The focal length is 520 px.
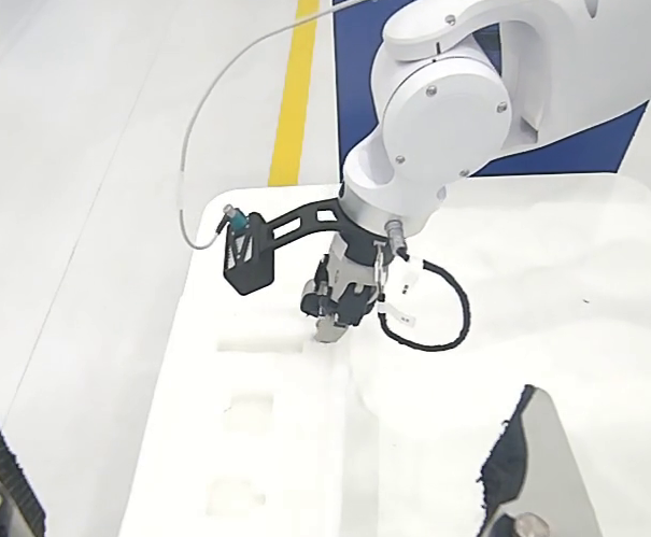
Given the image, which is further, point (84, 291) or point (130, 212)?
point (130, 212)

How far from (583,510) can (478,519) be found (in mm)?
416

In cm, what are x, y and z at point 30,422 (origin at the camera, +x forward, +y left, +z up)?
(119.8, 75.7, -38.5)

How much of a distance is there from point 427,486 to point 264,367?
20.2 cm

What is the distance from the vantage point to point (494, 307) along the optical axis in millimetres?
620

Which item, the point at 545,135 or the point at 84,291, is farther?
the point at 84,291

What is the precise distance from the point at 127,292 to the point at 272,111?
0.925m

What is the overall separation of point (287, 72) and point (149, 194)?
806 mm

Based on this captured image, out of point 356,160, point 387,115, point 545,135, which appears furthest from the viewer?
point 356,160

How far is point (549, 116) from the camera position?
364 millimetres

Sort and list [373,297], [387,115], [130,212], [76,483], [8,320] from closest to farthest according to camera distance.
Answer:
1. [387,115]
2. [373,297]
3. [76,483]
4. [8,320]
5. [130,212]

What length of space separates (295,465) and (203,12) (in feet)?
8.672

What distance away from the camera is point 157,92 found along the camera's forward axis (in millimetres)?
2195

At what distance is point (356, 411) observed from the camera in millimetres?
534

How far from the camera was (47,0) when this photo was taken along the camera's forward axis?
2.967 metres

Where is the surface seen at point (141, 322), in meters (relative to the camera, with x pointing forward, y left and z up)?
(1.401, 0.514, -0.145)

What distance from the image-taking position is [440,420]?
1.721 ft

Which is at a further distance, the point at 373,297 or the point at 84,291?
the point at 84,291

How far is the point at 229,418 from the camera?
50.1 cm

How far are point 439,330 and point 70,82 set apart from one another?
231.9cm

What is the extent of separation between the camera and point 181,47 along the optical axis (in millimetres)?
2423

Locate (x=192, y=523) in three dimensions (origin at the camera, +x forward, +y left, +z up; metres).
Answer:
(0.424, 0.118, -0.227)

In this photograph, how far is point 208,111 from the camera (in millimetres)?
2065
